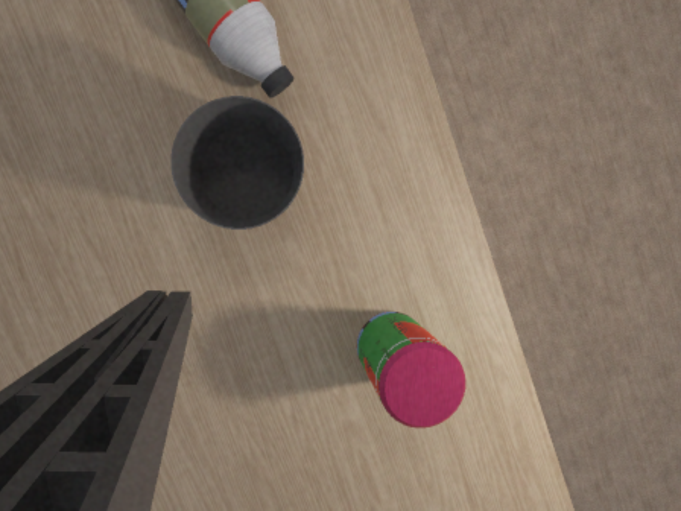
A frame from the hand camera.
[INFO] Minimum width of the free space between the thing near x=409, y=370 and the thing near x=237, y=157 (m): 0.147 metres
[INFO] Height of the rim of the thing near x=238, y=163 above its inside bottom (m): 0.098 metres
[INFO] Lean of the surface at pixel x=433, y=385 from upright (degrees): 90°
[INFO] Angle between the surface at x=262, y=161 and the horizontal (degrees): 0°
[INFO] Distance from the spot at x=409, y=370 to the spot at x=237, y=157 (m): 0.259 metres
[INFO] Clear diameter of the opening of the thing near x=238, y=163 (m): 0.102 metres
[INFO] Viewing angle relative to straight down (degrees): 11°
